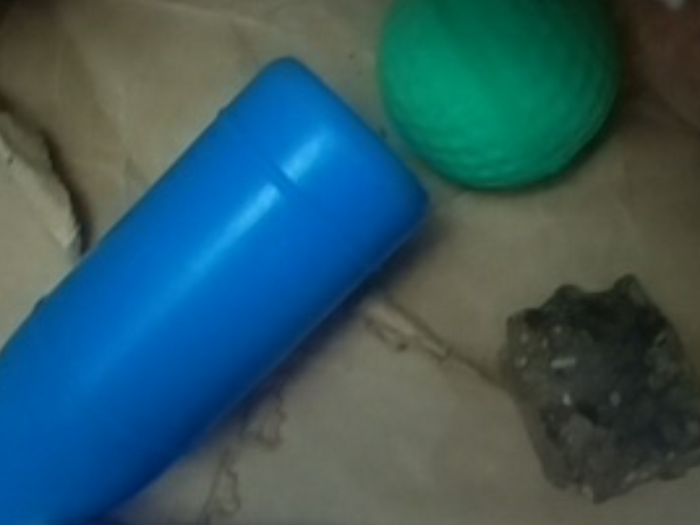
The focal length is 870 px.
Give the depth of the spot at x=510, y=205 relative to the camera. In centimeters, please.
15.6 cm.
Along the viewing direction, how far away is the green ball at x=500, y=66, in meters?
0.135 m.
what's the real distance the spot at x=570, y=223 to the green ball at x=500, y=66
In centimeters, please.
3.5 cm.
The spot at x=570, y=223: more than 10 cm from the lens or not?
Yes.
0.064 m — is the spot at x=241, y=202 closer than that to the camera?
No.
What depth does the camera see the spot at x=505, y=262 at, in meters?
0.154 m.
